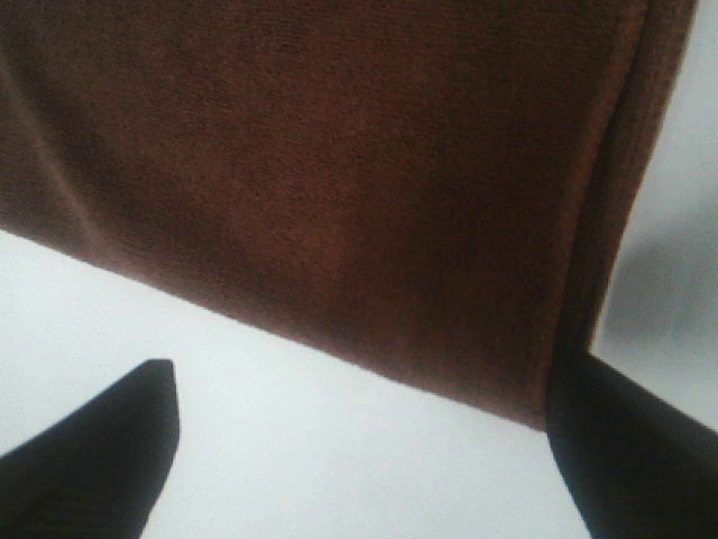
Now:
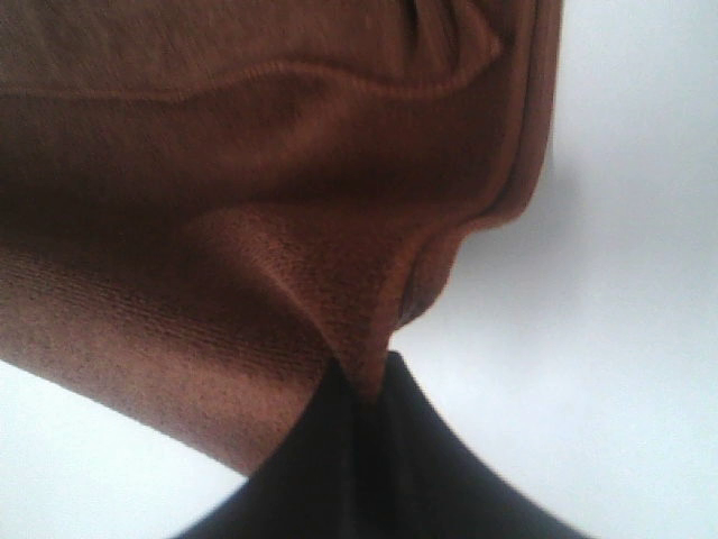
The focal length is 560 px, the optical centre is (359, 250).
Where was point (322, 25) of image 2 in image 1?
[324, 89]
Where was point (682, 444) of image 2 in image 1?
out of view
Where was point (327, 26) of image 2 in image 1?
[329, 91]
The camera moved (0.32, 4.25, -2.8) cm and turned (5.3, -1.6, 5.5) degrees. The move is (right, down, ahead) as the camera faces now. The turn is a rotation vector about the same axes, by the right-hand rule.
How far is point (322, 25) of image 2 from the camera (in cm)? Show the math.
Same point in image 1: (324, 89)
Lens distortion: small
Corrected for the turn = (324, 89) rotated by (-5.3, 1.6, -5.5) degrees = (328, 147)
Parallax in y = 147 − 25 = 122 px
Pixels from centre = 147 − 250 = -103 px
Depth = (focal length × move down − pixels from centre × move ahead) / parallax = (560 × 4.25 − (-103) × (-2.8)) / 122 = (2380 − 288.4) / 122 = 2091.6 / 122 = 17.1 cm
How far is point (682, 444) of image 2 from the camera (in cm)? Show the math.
Same point in image 1: out of view, so can't triangulate
Depth ≈ 16.4 cm
